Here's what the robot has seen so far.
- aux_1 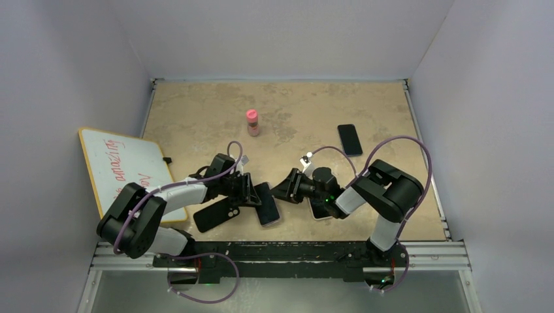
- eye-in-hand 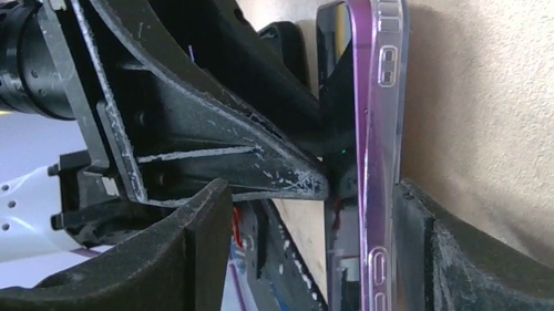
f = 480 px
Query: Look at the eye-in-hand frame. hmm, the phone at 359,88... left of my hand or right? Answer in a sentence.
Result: The phone at 359,88 is positioned to the gripper's right.
